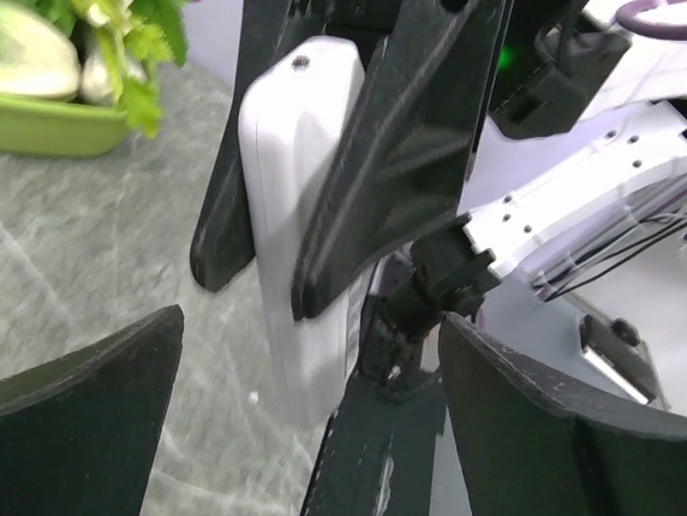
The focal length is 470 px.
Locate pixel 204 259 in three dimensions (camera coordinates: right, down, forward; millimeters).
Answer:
(-31, 0, 103)

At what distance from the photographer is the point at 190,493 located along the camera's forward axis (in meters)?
0.332

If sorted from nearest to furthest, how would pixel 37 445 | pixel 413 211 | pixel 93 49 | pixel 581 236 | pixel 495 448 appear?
pixel 37 445 < pixel 495 448 < pixel 413 211 < pixel 93 49 < pixel 581 236

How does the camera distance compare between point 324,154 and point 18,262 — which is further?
point 18,262

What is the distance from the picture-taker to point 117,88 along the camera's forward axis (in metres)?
0.409

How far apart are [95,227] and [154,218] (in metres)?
0.059

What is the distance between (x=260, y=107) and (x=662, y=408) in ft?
3.012

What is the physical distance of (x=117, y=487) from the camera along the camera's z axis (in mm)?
103

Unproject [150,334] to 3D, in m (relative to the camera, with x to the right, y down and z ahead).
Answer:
(-0.050, 0.020, 0.121)

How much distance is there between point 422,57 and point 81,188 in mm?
431

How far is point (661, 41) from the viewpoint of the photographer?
0.867 feet

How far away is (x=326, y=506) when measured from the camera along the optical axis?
0.378 m

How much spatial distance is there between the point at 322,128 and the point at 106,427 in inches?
3.11

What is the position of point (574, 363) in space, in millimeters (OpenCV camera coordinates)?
(353, 162, 723)

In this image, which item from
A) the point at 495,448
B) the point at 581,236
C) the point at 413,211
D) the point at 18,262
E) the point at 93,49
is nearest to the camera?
the point at 495,448

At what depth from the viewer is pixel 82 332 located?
360 mm

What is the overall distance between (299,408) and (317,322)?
3.9 centimetres

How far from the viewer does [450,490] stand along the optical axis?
453 millimetres

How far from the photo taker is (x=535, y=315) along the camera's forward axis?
74.8 cm

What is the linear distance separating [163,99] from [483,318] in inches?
20.45

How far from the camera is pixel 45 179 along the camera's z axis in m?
0.426

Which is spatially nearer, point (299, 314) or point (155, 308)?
point (299, 314)
